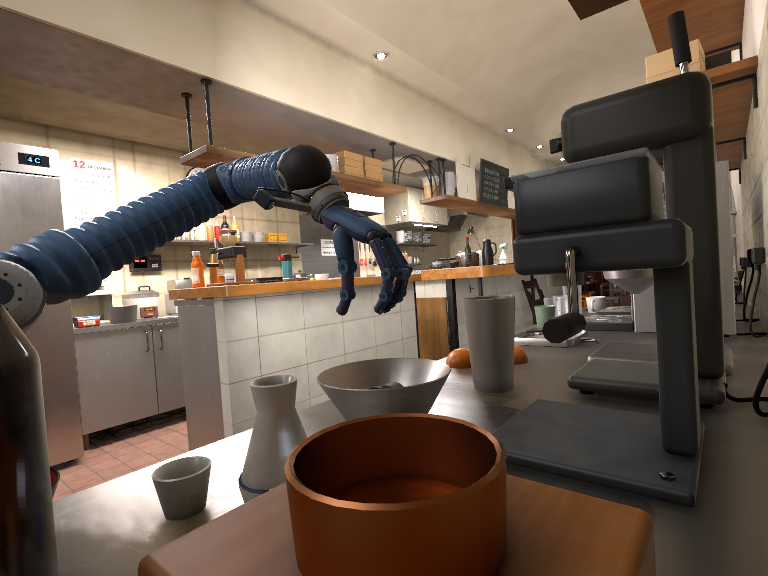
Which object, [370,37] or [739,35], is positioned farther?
[370,37]

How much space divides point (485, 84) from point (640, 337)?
304.7 centimetres

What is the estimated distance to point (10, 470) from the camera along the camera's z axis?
0.19m

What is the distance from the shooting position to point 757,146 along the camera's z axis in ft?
3.49

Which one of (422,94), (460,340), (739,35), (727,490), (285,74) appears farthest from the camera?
(460,340)

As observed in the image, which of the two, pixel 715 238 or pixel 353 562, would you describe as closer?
pixel 353 562

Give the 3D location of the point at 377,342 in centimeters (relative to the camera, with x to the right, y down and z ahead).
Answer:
(-4.4, 37.0, 282.9)

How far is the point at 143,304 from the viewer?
3376 millimetres

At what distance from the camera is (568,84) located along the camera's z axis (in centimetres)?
415.8

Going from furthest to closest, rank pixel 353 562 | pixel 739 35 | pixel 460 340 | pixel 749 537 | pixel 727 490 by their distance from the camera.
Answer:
pixel 460 340 > pixel 739 35 > pixel 727 490 > pixel 749 537 > pixel 353 562

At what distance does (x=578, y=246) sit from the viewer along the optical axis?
0.42m

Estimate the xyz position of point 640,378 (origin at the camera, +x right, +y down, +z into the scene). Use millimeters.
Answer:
(388, 137, 630)

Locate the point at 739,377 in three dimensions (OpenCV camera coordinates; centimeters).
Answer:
(60.0, 15.1, 70.2)

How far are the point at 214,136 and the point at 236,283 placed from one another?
222.5 centimetres

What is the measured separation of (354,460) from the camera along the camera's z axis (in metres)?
0.24

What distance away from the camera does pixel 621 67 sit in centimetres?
393.9

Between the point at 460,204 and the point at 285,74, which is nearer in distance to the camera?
the point at 285,74

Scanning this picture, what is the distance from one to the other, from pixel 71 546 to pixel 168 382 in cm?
330.4

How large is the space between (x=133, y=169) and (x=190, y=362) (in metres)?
2.37

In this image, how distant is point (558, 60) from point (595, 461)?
416.8 cm

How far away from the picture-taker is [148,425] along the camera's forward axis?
334.0 cm

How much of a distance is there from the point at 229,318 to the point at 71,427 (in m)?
1.57

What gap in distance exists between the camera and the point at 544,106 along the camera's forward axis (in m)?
4.37
